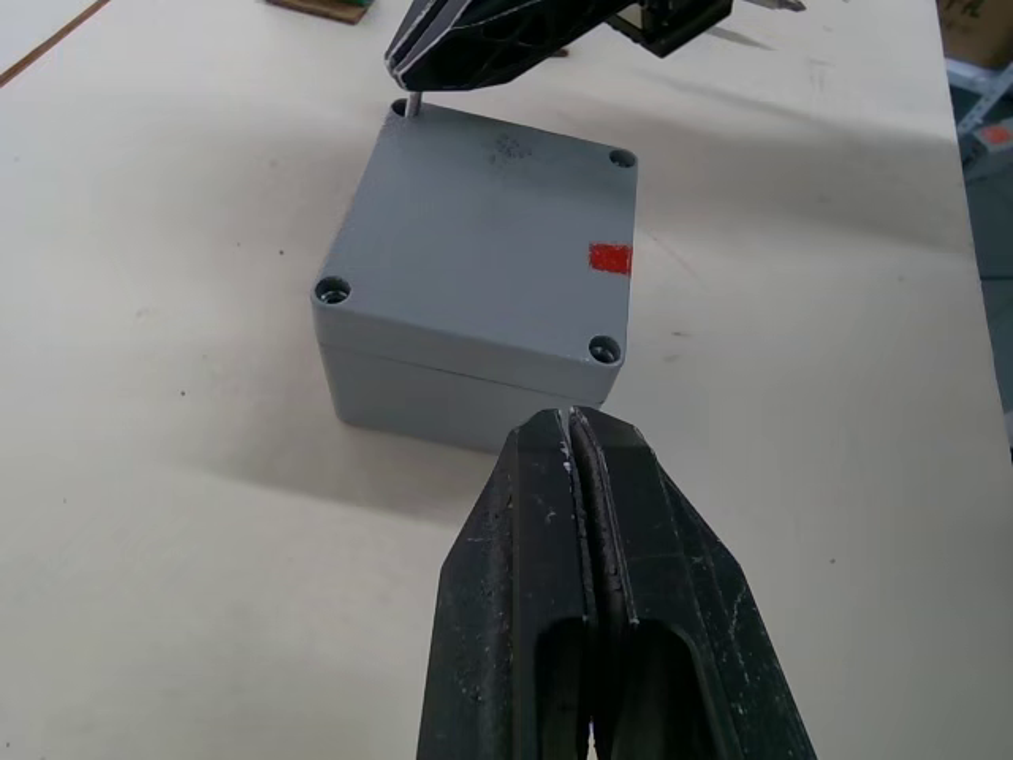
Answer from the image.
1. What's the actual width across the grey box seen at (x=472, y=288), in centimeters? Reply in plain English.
The grey box seen at (x=472, y=288) measures 6.9 centimeters across.
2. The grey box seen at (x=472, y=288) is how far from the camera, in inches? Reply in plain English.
Along the camera's viewing axis, the grey box seen at (x=472, y=288) is 5.6 inches out.
